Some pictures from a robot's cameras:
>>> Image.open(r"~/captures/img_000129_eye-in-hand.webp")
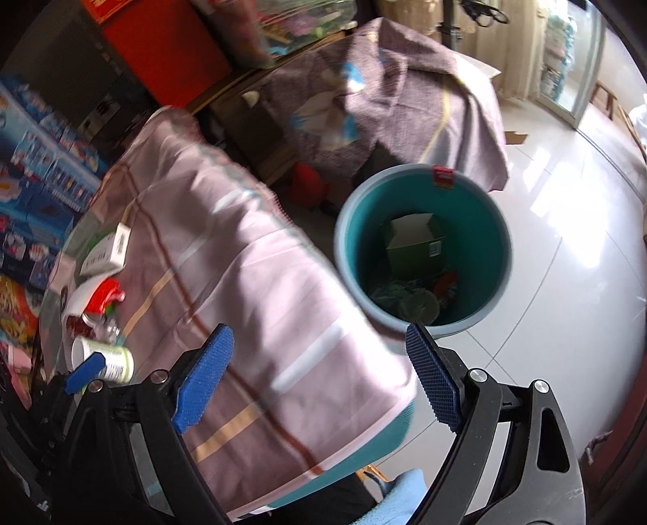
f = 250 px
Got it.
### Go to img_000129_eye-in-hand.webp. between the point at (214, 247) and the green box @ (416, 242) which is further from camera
The green box @ (416, 242) lies farther out.

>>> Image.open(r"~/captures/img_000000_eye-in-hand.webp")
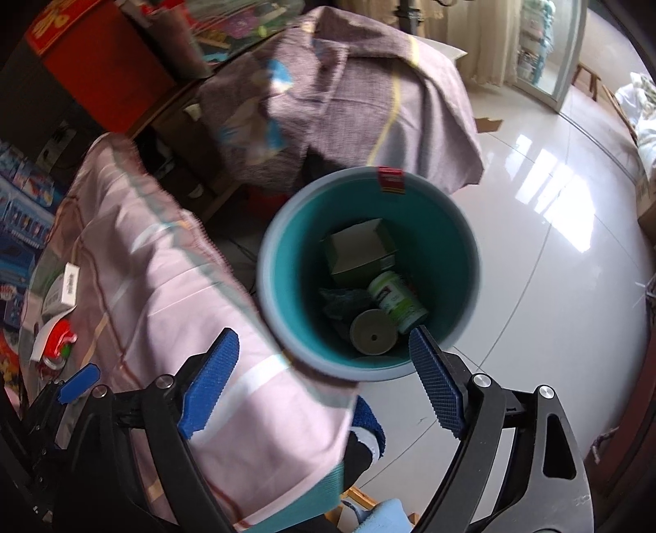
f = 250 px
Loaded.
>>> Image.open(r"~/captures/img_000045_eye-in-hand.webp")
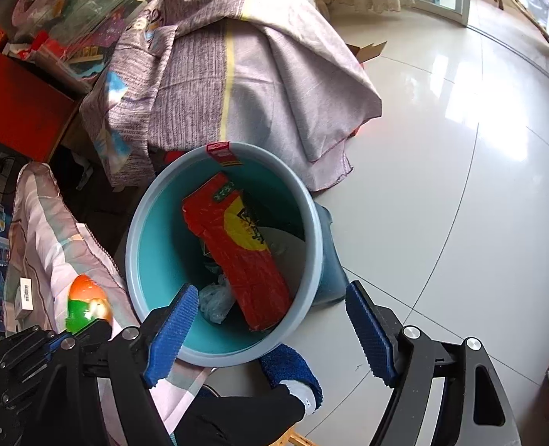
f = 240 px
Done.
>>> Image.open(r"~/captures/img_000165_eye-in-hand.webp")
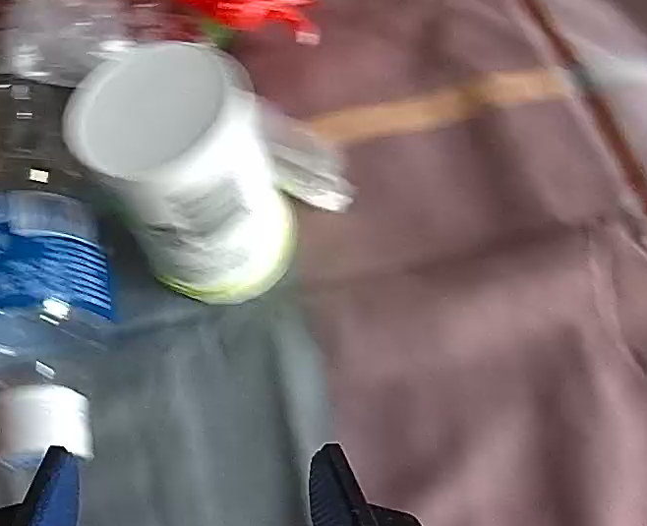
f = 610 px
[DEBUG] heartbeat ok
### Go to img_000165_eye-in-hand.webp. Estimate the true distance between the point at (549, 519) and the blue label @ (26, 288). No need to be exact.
They're about 185 mm apart.

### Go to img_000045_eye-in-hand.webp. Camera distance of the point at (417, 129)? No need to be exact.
Depth: 609 mm.

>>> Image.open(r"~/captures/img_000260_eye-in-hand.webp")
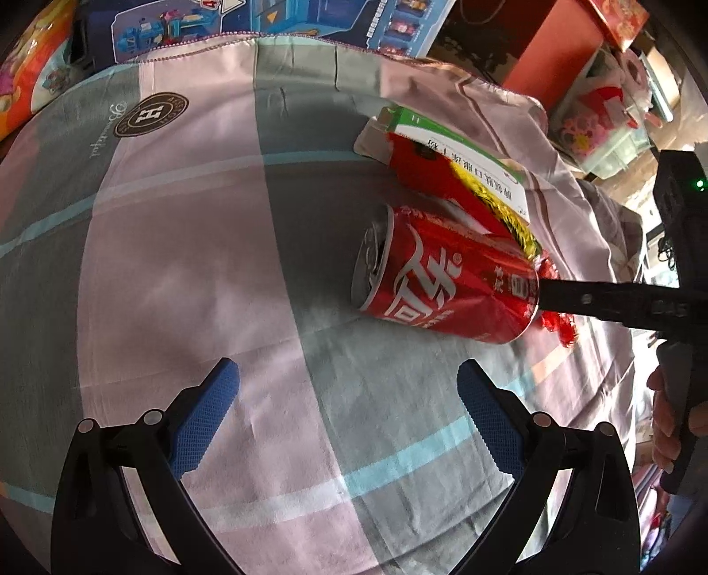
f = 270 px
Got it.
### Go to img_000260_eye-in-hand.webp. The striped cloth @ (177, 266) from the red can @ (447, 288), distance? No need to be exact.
About 139 mm, straight-line.

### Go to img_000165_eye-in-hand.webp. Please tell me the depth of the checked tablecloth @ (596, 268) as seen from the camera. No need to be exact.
Roughly 207 mm from the viewpoint.

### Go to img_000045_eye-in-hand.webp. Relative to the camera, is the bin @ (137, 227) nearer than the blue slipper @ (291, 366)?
Yes

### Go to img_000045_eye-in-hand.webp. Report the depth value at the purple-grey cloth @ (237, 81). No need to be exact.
About 278 mm from the camera.

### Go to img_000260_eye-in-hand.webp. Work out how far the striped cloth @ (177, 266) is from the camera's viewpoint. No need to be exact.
Around 131 mm.

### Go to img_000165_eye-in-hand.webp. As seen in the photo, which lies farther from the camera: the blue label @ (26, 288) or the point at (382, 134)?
Looks like the point at (382, 134).

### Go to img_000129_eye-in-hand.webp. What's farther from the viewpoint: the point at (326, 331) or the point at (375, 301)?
The point at (375, 301) is deeper.

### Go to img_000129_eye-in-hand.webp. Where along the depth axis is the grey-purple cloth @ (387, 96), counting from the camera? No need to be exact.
It's about 309 mm away.

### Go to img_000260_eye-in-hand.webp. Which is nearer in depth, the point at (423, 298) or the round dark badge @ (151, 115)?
It's the point at (423, 298).

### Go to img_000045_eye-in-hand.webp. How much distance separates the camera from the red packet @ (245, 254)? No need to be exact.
About 289 mm.

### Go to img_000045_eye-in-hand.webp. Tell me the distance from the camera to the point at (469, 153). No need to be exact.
It's roughly 527 mm from the lens.

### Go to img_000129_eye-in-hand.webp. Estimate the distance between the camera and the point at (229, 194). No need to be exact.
I'd estimate 282 mm.

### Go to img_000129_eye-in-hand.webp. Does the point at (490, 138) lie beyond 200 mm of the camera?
Yes

